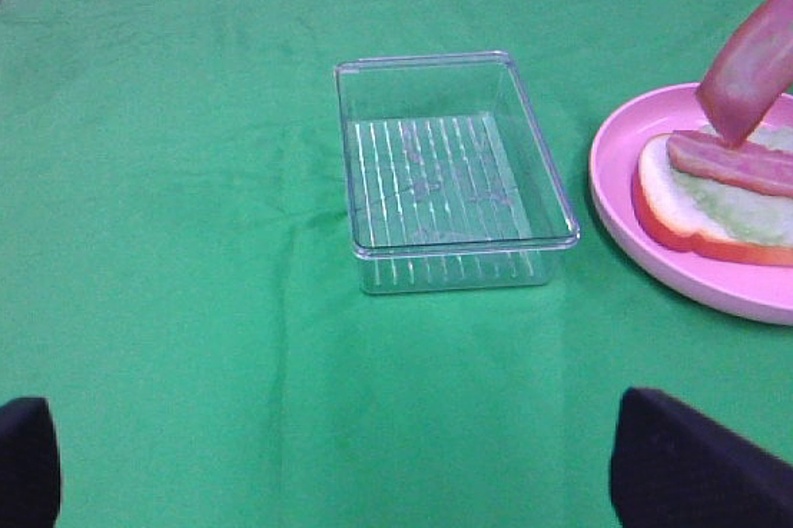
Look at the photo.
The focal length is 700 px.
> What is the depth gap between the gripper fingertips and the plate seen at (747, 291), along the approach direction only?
29.7 cm
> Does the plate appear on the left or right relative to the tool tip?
right
